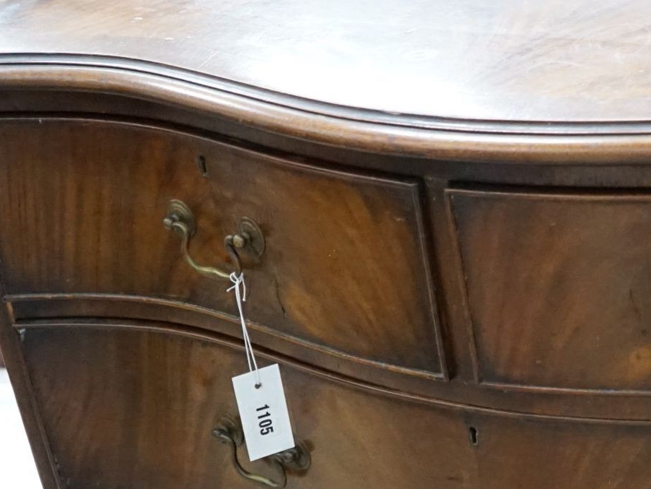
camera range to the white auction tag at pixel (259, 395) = 1.65 m
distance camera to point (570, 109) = 1.46 m
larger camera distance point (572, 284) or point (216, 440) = Point (216, 440)
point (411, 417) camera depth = 1.61 m
